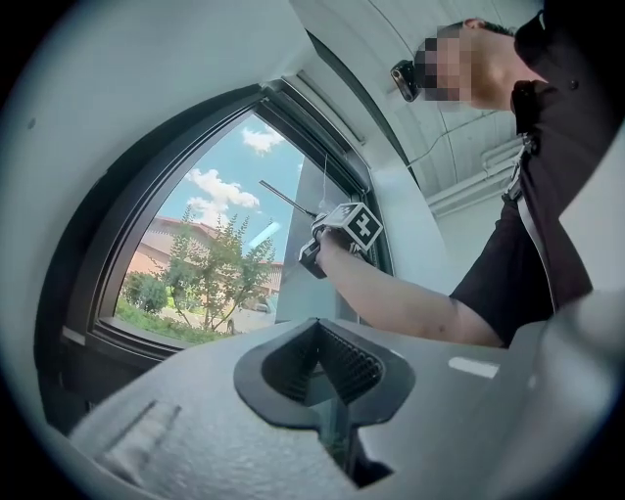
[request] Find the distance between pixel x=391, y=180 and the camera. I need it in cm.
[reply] 74.1
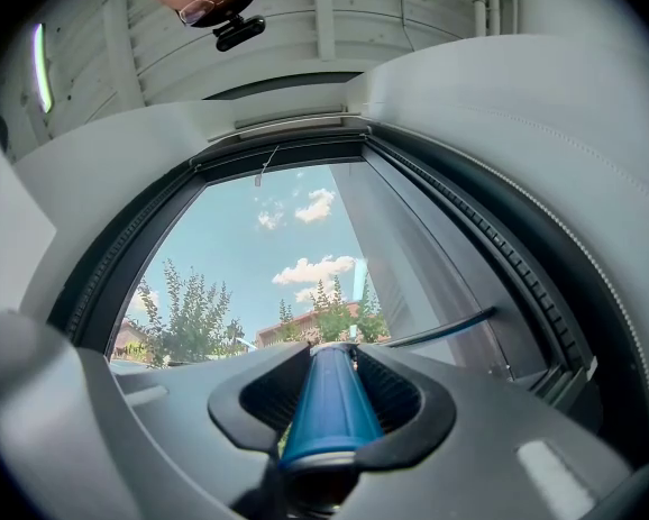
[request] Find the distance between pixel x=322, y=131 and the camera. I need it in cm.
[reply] 51.9
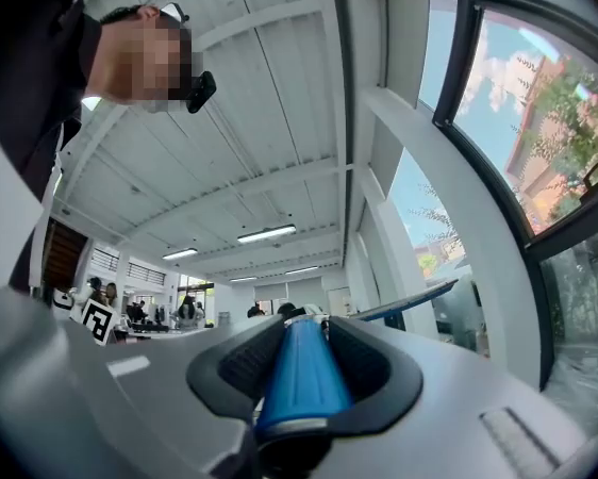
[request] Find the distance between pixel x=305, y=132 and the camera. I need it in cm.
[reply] 166.5
